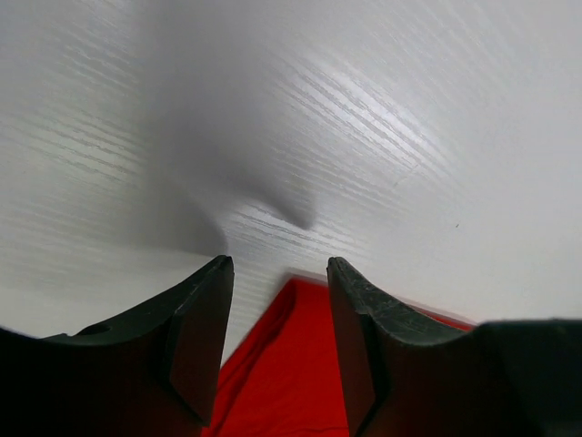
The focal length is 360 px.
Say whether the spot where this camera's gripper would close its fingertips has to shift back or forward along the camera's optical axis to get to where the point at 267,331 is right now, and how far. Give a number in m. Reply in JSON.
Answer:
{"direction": "forward", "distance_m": 0.035}

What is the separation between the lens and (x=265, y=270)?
16.5 centimetres

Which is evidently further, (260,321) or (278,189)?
(260,321)

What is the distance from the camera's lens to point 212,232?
147 millimetres

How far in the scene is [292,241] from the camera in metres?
0.160

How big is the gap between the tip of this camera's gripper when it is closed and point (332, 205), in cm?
3.3

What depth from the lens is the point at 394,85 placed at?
13.1cm

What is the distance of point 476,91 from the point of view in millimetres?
141

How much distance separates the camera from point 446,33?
0.412ft

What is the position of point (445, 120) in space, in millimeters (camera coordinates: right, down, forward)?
(62, -42, 144)

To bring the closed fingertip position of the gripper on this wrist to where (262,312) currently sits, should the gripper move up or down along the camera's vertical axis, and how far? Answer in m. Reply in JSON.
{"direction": "down", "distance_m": 0.029}

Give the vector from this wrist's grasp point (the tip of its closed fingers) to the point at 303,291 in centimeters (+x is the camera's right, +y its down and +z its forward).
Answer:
(1.1, 1.8, 2.7)

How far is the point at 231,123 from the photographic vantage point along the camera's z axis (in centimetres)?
12.5

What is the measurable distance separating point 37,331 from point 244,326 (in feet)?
0.296

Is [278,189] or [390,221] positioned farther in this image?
[390,221]

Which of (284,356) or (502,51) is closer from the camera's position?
(502,51)

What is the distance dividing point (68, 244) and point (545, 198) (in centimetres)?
22.2

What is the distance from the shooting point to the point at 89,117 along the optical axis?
0.371ft

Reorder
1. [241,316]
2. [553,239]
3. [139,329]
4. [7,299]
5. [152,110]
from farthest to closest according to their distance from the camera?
[553,239]
[241,316]
[7,299]
[152,110]
[139,329]

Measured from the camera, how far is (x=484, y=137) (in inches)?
6.03

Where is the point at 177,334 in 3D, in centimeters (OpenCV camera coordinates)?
(-2.6, 2.5, 8.1)

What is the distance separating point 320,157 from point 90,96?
8.1 centimetres

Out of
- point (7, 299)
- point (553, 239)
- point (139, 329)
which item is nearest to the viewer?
point (139, 329)

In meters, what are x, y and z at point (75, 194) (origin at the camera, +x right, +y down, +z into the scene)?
(-0.077, -0.010, 0.125)

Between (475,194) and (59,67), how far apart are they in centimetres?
17.2

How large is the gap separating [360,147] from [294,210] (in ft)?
0.123

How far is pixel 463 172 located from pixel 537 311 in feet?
0.481
